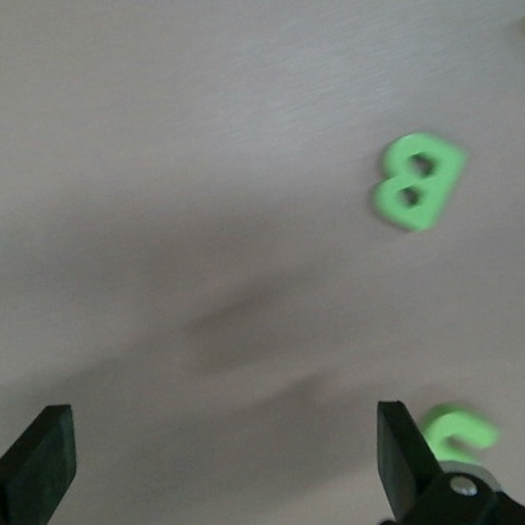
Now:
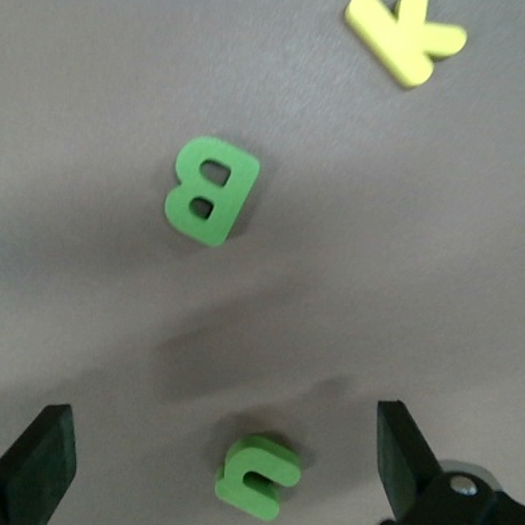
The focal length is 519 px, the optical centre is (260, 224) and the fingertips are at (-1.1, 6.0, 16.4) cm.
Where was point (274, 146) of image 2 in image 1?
[468, 140]
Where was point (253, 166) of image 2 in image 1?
[459, 158]
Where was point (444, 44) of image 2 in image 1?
out of view
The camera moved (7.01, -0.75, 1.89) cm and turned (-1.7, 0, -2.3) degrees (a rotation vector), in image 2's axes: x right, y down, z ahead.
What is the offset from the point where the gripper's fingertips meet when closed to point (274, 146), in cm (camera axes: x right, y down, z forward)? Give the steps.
In image 1: (468, 140)
Lens distortion: small
Corrected for the turn = (468, 140) rotated by (1.7, 0, 2.3) degrees = (473, 133)
Shift in x = 473 − 274 = 199 px
Pixels from centre = 473 − 260 = 213 px
Depth = (focal length × move right − pixels from centre × move ahead) ÷ shift = (519 × 7.01 − 213 × 1.89) ÷ 199 = (3638.19 − 402.57) ÷ 199 = 3235.62 ÷ 199 = 16.3 cm
Right of the camera = (x − centre x) × depth ÷ focal length = (274 − 260) × 16.3 ÷ 519 = 0.4 cm
Down from the camera = (y − centre y) × depth ÷ focal length = (146 − 224) × 16.3 ÷ 519 = -2.4 cm
Offset = (right, down, depth) − fingertips = (0.4, -2.4, 16.3) − (-1.1, 6.0, 16.4) = (1.5, -8.4, -0.1) cm
Between the fingers? no
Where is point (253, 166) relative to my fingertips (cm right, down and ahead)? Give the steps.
In image 1: (459, 158)
Lens distortion: small
Corrected for the turn = (459, 158) rotated by (1.7, 0, 2.3) degrees = (463, 150)
Shift in x = 463 − 253 = 210 px
Pixels from centre = 463 − 260 = 203 px
Depth = (focal length × move right − pixels from centre × move ahead) ÷ shift = (519 × 7.01 − 203 × 1.89) ÷ 210 = (3638.19 − 383.67) ÷ 210 = 3254.52 ÷ 210 = 15.5 cm
Right of the camera = (x − centre x) × depth ÷ focal length = (253 − 260) × 15.5 ÷ 519 = -0.2 cm
Down from the camera = (y − centre y) × depth ÷ focal length = (166 − 224) × 15.5 ÷ 519 = -1.7 cm
Offset = (right, down, depth) − fingertips = (-0.2, -1.7, 15.5) − (-1.1, 6.0, 16.4) = (0.9, -7.7, -0.9) cm
Between the fingers? no
